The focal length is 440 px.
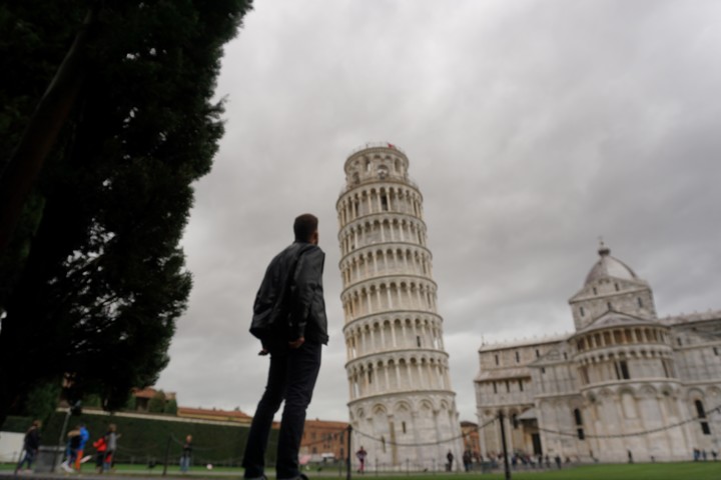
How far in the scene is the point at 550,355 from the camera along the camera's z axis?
60000mm

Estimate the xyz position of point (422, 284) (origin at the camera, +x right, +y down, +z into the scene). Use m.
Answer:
(6.38, 4.62, 45.31)

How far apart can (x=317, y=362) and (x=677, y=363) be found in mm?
65056

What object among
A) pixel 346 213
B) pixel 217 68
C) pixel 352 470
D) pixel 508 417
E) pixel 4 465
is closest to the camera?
pixel 217 68

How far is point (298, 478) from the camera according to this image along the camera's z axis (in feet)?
12.1

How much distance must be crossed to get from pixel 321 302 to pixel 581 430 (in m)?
60.7

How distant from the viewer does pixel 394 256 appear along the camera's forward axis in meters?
45.6

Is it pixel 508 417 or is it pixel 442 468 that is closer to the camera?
pixel 442 468

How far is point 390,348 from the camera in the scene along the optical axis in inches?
1650

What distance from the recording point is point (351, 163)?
53.1m

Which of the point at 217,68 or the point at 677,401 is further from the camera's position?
the point at 677,401

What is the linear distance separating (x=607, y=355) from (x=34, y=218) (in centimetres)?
5384

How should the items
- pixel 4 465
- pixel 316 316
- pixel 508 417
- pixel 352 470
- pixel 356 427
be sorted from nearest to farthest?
pixel 316 316, pixel 4 465, pixel 352 470, pixel 356 427, pixel 508 417

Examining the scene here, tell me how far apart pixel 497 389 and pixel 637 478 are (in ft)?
187

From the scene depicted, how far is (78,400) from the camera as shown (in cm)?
812

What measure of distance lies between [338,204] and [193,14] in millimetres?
45824

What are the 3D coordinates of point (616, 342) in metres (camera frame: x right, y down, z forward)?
(28.52, 11.44, 48.72)

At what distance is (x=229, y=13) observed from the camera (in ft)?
24.7

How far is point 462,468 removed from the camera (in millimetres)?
38562

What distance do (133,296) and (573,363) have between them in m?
60.8

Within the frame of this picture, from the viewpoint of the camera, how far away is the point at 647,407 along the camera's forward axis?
149 feet

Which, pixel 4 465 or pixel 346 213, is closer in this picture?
pixel 4 465

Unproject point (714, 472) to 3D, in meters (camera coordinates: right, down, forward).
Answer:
(13.29, 8.74, 16.41)
